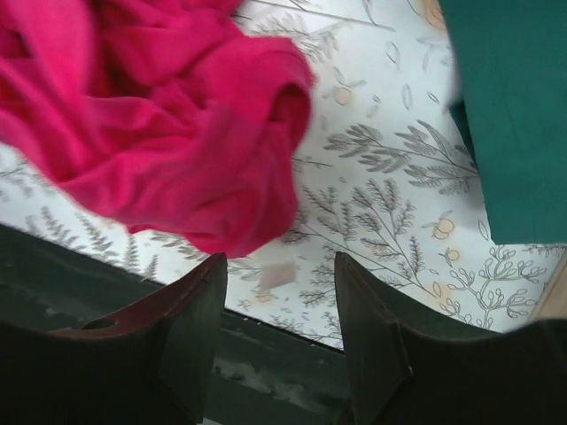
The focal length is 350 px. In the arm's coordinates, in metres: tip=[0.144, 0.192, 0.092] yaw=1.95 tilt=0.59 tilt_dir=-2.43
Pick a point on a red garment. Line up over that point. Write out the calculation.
Red garment: pixel (164, 117)
Spot straight below the gripper: (308, 207)
Offset right in the picture ≈ -0.050 m
Offset up in the picture ≈ 0.059 m
Picture right, in the arm's axes = (cos(yaw), sin(yaw)) = (cos(1.95), sin(1.95)) = (-0.370, 0.929)
Picture up, in the arm's axes = (-sin(yaw), cos(yaw)) = (-0.929, -0.370)
Move = offset right × picture right + offset up × picture up = -0.050 × (-0.370, 0.929) + 0.059 × (-0.929, -0.370) = (-0.036, -0.068) m
Target = tip + move = (0.144, 0.192) + (-0.036, -0.068) = (0.108, 0.124) m
Distance to move = √((-0.036)² + (-0.068)²) = 0.077 m
Already lined up (within 0.02 m)? 0.077 ≥ 0.02, so no
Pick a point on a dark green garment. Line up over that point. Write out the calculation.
Dark green garment: pixel (508, 42)
Spot straight below the gripper: (308, 207)
Offset right in the picture ≈ 0.092 m
Offset up in the picture ≈ 0.091 m
Picture right, in the arm's axes = (cos(yaw), sin(yaw)) = (cos(1.95), sin(1.95)) = (-0.370, 0.929)
Picture up, in the arm's axes = (-sin(yaw), cos(yaw)) = (-0.929, -0.370)
Move = offset right × picture right + offset up × picture up = 0.092 × (-0.370, 0.929) + 0.091 × (-0.929, -0.370) = (-0.119, 0.052) m
Target = tip + move = (0.144, 0.192) + (-0.119, 0.052) = (0.025, 0.244) m
Distance to move = √((-0.119)² + 0.052²) = 0.130 m
Already lined up (within 0.02 m)? 0.130 ≥ 0.02, so no
